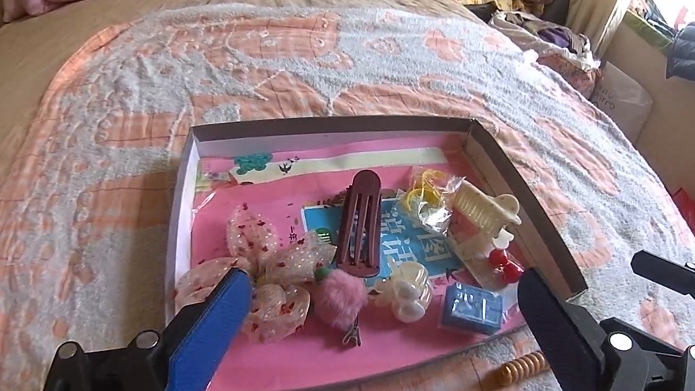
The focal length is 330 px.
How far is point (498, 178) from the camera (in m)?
0.33
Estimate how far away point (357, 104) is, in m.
0.39
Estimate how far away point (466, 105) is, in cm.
44.5
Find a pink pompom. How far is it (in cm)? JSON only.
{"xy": [343, 293], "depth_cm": 19.0}
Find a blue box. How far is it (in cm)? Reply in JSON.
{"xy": [469, 308], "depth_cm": 20.9}
